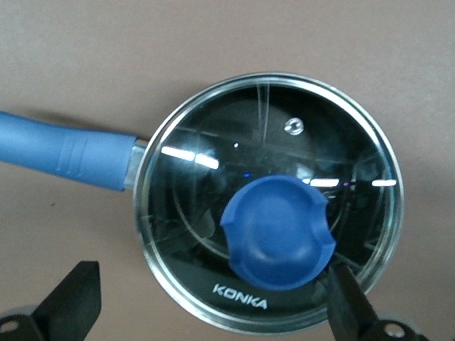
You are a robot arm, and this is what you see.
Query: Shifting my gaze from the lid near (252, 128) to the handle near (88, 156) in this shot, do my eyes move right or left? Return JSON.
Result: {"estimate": "left"}
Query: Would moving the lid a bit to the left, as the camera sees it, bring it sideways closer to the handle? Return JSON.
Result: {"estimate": "yes"}
